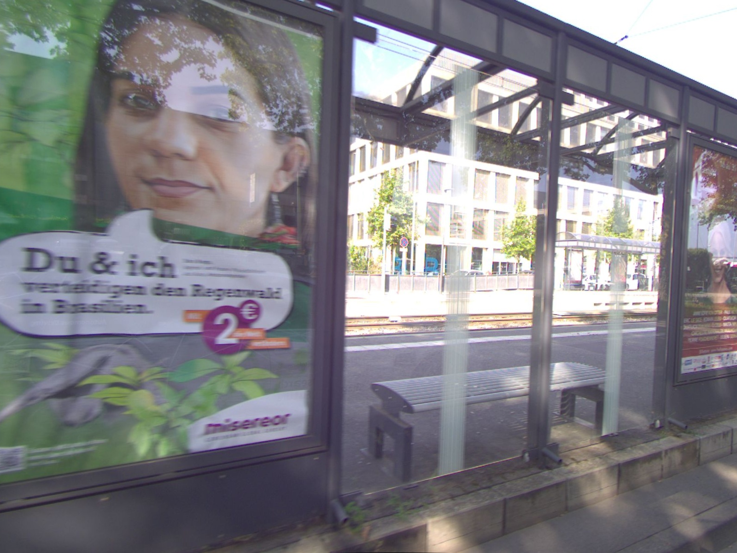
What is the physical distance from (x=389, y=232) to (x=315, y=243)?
29774 mm

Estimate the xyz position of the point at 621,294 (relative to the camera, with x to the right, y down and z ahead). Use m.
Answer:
(11.84, 0.79, 20.52)

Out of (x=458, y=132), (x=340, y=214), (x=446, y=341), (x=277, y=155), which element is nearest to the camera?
(x=277, y=155)

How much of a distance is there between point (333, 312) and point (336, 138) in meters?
0.74

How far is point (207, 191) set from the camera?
1.85 meters

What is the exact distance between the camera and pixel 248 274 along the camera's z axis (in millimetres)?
1906

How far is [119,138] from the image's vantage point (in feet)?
5.56

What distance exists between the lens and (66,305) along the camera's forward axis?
160 cm

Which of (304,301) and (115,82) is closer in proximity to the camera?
(115,82)

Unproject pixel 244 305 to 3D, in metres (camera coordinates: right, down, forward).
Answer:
(-0.51, 0.12, 1.92)

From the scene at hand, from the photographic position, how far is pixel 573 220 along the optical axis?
51369mm

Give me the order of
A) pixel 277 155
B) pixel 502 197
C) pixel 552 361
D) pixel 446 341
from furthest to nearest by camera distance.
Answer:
pixel 502 197
pixel 446 341
pixel 552 361
pixel 277 155

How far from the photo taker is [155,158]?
1.76 metres

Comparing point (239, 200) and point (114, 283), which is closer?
point (114, 283)

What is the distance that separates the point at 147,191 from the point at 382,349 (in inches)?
174

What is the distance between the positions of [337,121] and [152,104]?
72cm

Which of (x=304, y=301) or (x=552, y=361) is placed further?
(x=552, y=361)

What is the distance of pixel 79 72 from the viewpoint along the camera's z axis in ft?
5.22

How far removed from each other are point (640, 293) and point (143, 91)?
23790mm

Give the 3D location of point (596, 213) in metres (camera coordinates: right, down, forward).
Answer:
(23.25, -6.15, 44.94)

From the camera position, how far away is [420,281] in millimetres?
20225

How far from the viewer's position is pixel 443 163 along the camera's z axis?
2310 millimetres

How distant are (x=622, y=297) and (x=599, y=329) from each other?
14215 millimetres
